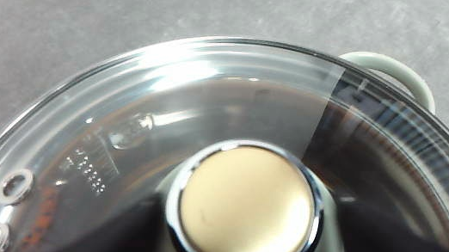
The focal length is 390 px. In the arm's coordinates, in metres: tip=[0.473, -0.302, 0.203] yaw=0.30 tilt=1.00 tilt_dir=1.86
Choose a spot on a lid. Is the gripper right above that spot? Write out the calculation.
Lid: at (89, 152)
Going straight down, the gripper lands at: (247, 202)
Gap right in the picture ≈ -0.079 m
Gap up in the picture ≈ 0.049 m
Picture right, in the arm's axes = (cos(yaw), sin(yaw)) = (cos(0.30), sin(0.30)) = (0.955, 0.296)
Picture up, in the arm's axes = (-sin(yaw), cos(yaw)) = (-0.296, 0.955)
Move = gap right * picture right + gap up * picture up = -0.079 * (0.955, 0.296) + 0.049 * (-0.296, 0.955) = (-0.090, 0.023) m
New position = tip + move = (0.473, -0.302) + (-0.090, 0.023) = (0.383, -0.279) m
Distance to move = sqrt((-0.090)^2 + 0.023^2) = 0.093 m
Lined up (within 0.02 m)? 0.093 >= 0.02, so no
